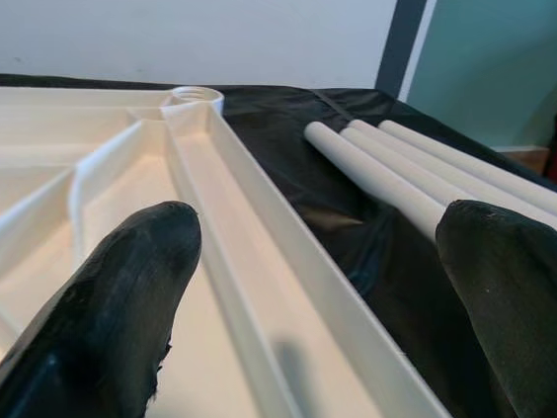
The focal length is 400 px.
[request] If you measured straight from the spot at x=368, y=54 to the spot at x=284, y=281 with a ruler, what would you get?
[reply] ~59.7 cm
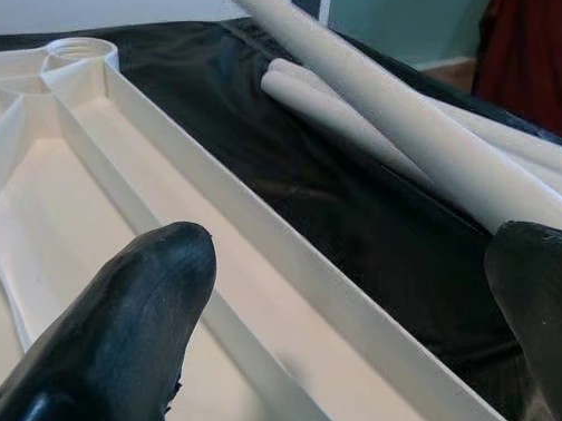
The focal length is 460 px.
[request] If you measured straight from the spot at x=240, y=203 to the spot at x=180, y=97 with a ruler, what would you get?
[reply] ~18.4 cm
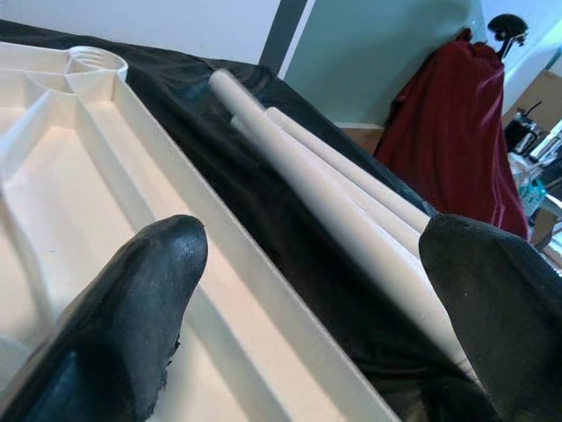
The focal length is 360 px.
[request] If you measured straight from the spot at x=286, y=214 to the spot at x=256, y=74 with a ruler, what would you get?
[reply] ~40.7 cm
